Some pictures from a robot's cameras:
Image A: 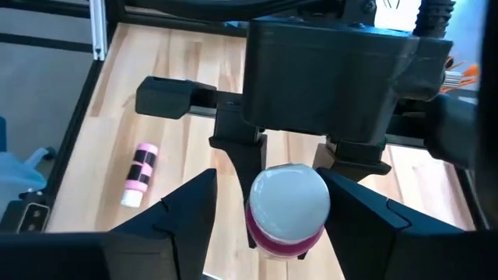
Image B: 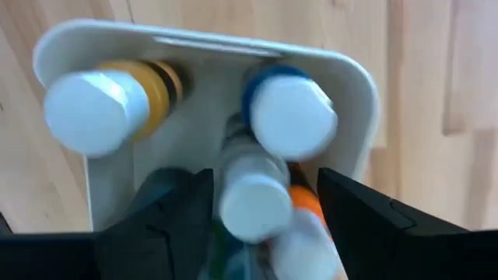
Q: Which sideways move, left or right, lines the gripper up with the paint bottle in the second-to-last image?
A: Left.
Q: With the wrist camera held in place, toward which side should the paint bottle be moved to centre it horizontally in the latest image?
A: Right.
